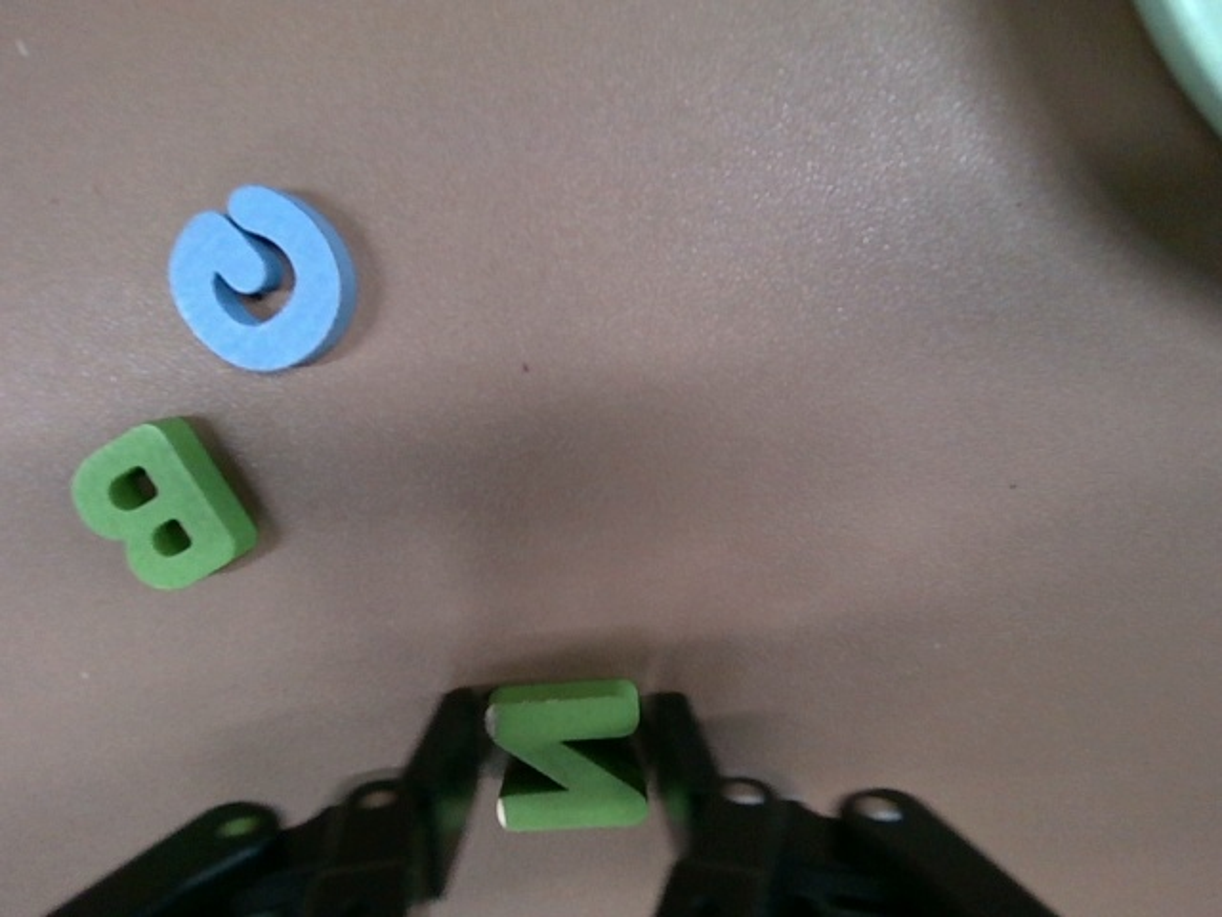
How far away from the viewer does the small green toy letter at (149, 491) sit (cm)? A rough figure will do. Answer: 15cm
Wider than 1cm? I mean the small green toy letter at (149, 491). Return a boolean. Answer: True
